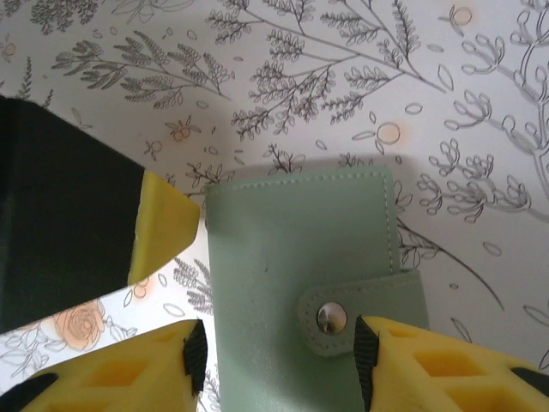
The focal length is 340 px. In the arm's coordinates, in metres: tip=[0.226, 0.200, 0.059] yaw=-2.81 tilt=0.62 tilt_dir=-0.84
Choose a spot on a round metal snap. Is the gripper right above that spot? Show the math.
Round metal snap: pixel (330, 317)
Spot straight below the gripper: (297, 318)
Gap right in the picture ≈ 0.011 m
Gap up in the picture ≈ 0.001 m
Picture right, in the arm's axes = (cos(yaw), sin(yaw)) = (cos(-2.81), sin(-2.81)) = (-0.946, -0.326)
Picture up, in the arm's axes = (-sin(yaw), cos(yaw)) = (0.326, -0.946)
Move = gap right · picture right + gap up · picture up = 0.011 · (-0.946, -0.326) + 0.001 · (0.326, -0.946) = (-0.010, -0.005) m
Goal = tip + move = (0.226, 0.200) + (-0.010, -0.005) = (0.216, 0.195) m
Distance to move = √((-0.010)² + (-0.005)²) = 0.011 m
Lined up (within 0.02 m)? 0.011 < 0.02, so yes
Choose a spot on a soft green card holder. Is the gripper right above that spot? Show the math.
Soft green card holder: pixel (302, 242)
Spot straight below the gripper: (297, 318)
Gap right in the picture ≈ 0.002 m
Gap up in the picture ≈ 0.026 m
Picture right, in the arm's axes = (cos(yaw), sin(yaw)) = (cos(-2.81), sin(-2.81)) = (-0.946, -0.326)
Picture up, in the arm's axes = (-sin(yaw), cos(yaw)) = (0.326, -0.946)
Move = gap right · picture right + gap up · picture up = 0.002 · (-0.946, -0.326) + 0.026 · (0.326, -0.946) = (0.007, -0.025) m
Goal = tip + move = (0.226, 0.200) + (0.007, -0.025) = (0.233, 0.175) m
Distance to move = √(0.007² + (-0.025)²) = 0.026 m
Lined up (within 0.02 m)? 0.026 ≥ 0.02, so no
